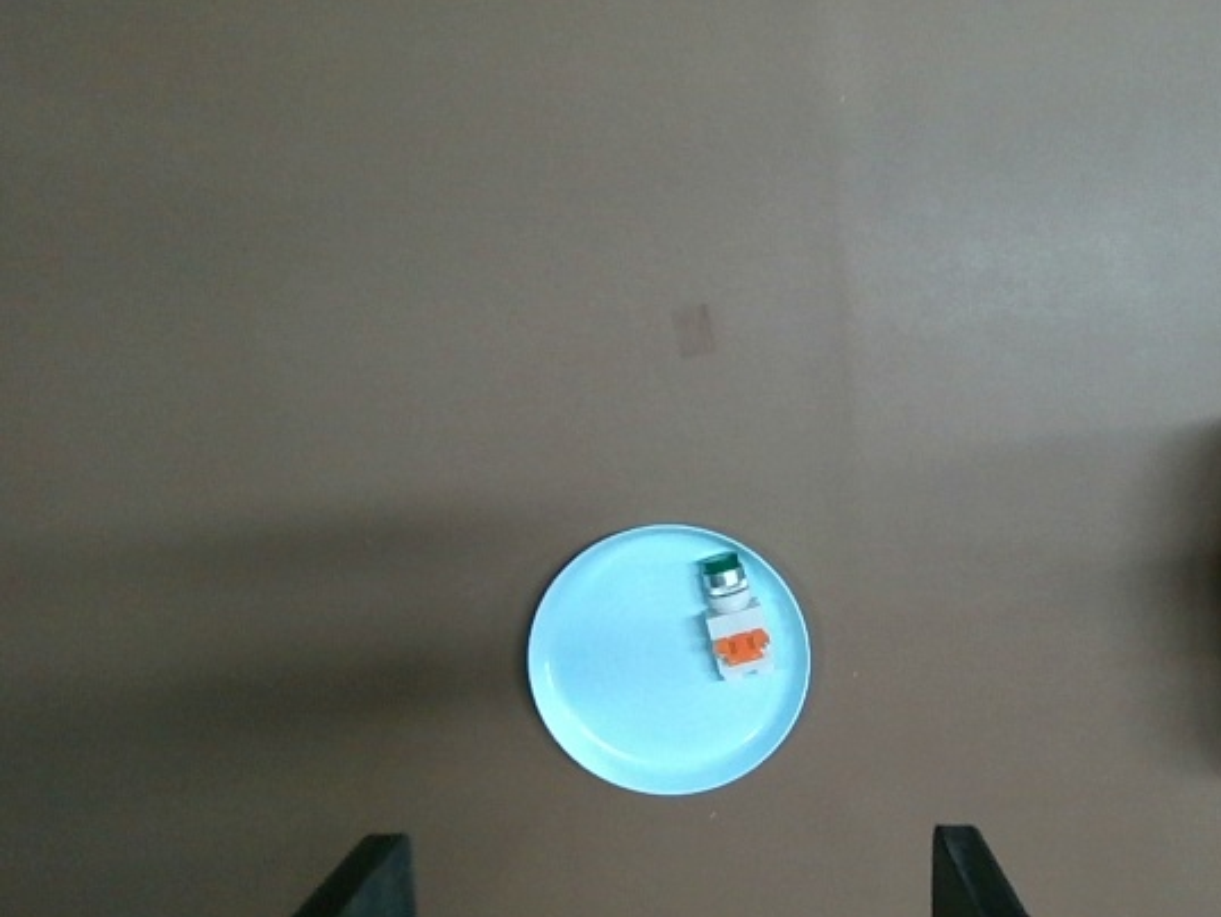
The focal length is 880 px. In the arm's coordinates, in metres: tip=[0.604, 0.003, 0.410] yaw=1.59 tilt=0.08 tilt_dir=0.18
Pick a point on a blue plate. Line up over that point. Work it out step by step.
Blue plate: at (632, 697)
Spot straight below the gripper: (709, 504)
Offset right in the image ≈ -0.055 m
Offset up in the image ≈ -0.129 m
Image right, in the arm's axes = (cos(yaw), sin(yaw)) = (cos(1.59), sin(1.59)) = (-0.019, 1.000)
Image up, in the arm's axes = (-sin(yaw), cos(yaw)) = (-1.000, -0.019)
Move = offset right × image right + offset up × image up = -0.055 × (-0.019, 1.000) + (-0.129) × (-1.000, -0.019) = (0.130, -0.053) m
Target = tip + move = (0.604, 0.003) + (0.130, -0.053) = (0.734, -0.050) m
Distance to move = √(0.130² + (-0.053)²) = 0.140 m
Lined up before moving (within 0.02 m)? 0.140 ≥ 0.02, so no
